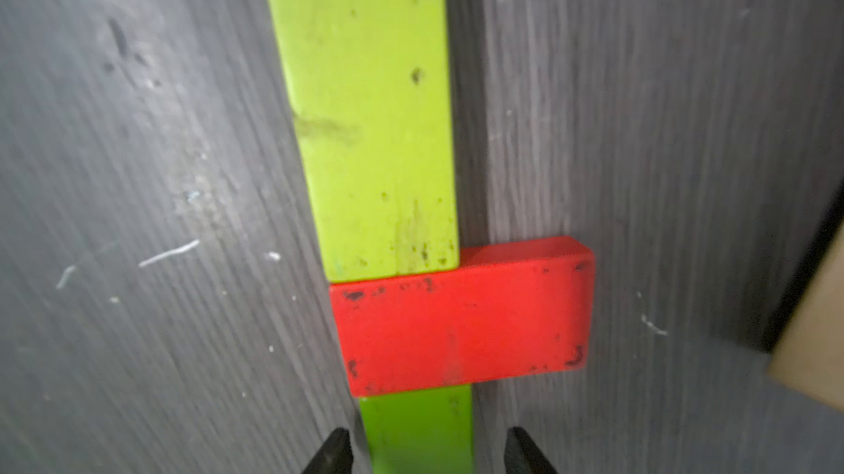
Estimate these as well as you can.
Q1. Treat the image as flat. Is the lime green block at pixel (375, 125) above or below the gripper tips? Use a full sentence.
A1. The lime green block at pixel (375, 125) appears above the gripper tips in the image.

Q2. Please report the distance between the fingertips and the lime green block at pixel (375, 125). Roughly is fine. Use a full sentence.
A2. The gap between the jaw tips and the lime green block at pixel (375, 125) is about 8 cm.

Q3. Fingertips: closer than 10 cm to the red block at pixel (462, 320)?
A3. yes

